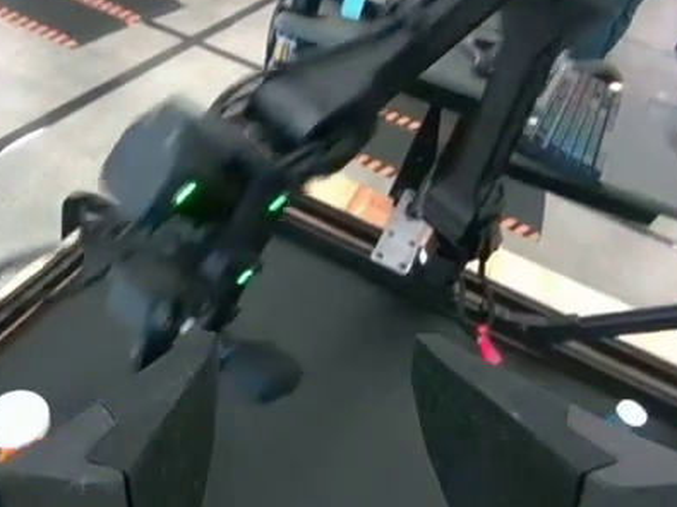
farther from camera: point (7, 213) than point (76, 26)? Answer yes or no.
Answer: No.
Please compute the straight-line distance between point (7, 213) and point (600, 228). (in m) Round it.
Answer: About 2.4 meters, straight-line.
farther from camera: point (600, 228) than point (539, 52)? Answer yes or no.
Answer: Yes.
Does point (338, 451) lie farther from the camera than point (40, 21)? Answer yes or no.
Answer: No.
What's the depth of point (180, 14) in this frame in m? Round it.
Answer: Around 3.1 meters.
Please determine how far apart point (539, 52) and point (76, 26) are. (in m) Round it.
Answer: Close to 2.8 meters.
